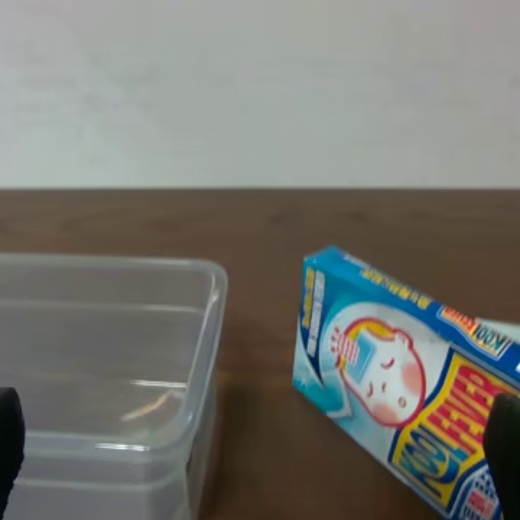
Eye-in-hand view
Turning the photo upside down by spinning it 180 degrees, on which side would the blue box at 403,370 appear, left or right?
left
Suppose a sheet of paper hides the photo's left half. Would most of the blue box at 403,370 be hidden?
no
